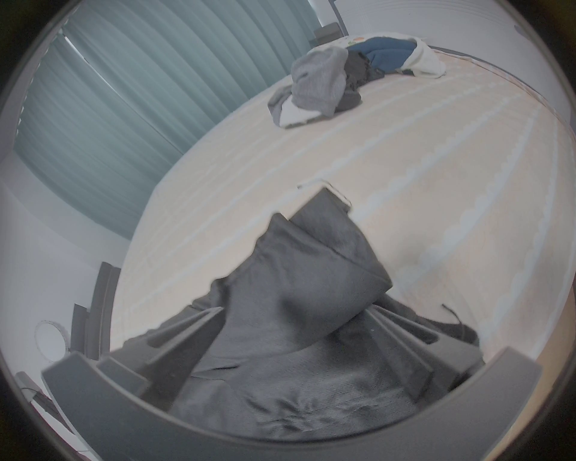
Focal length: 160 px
what is distance of the spot at column 294, row 182 to the camera
Answer: About 21.6 centimetres.
I'm trying to figure out if the spot at column 420, row 237 or the spot at column 213, row 231 is closer to the camera. Which?
Answer: The spot at column 420, row 237.
Okay, how far behind the spot at column 258, row 342 does the spot at column 319, row 88 sit?
Answer: About 9.4 centimetres.
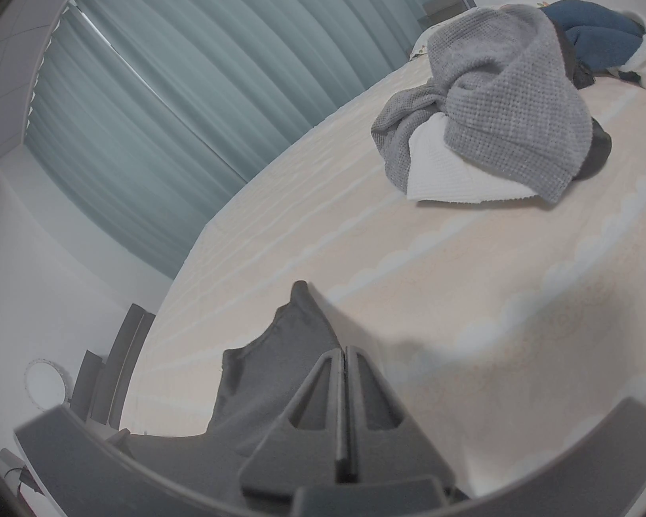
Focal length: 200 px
what is distance of the spot at column 166, row 200 to the camera
Answer: About 149.7 centimetres.
I'm trying to figure out if the spot at column 374, row 302 or the spot at column 204, row 159 is closer to the camera. Which?
Answer: The spot at column 374, row 302.
Okay, how far behind the spot at column 333, row 221 does the spot at column 162, row 358 sit?
Answer: About 18.9 centimetres.
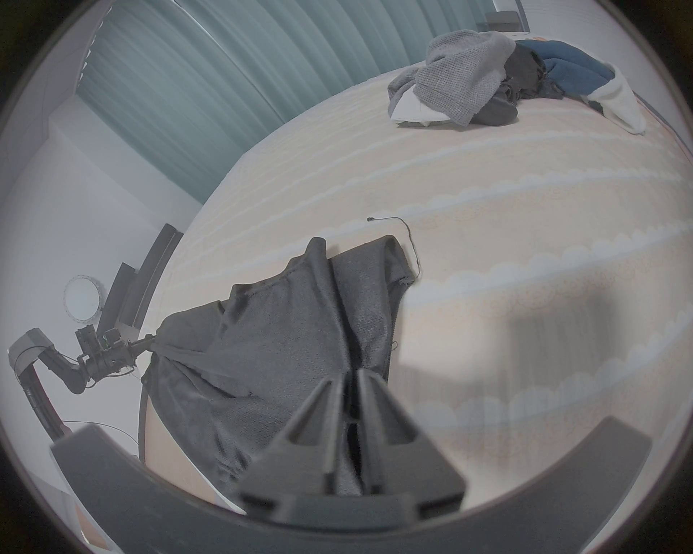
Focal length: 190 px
what is distance of the spot at column 200, row 185 to the camera
Answer: About 180.4 centimetres.
I'm trying to figure out if the spot at column 465, row 145 or the spot at column 341, row 178 is closer to the camera. Which?
Answer: The spot at column 465, row 145.
Okay, how far behind the spot at column 471, row 395 does the spot at column 223, row 145 sit?
Answer: About 127.8 centimetres.
